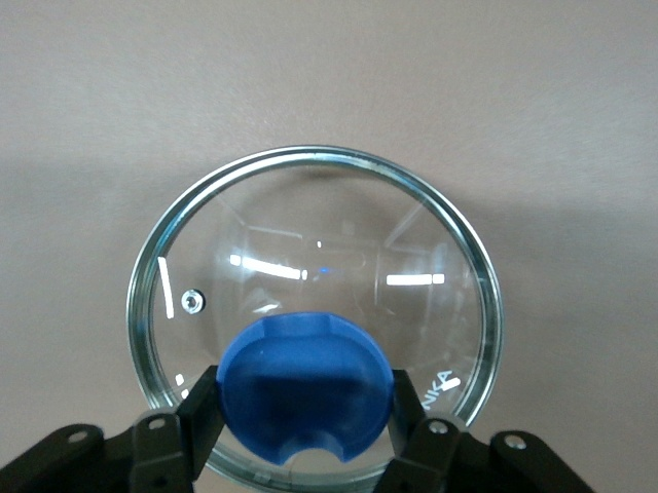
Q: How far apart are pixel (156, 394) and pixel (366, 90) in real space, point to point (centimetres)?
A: about 18.8 centimetres
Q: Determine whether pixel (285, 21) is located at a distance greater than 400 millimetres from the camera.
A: no
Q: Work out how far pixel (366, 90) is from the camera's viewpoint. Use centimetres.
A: about 21.3 centimetres
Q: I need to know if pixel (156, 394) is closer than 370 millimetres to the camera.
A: yes
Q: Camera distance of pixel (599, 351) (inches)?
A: about 9.2 inches
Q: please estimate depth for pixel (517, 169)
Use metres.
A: about 0.217 metres
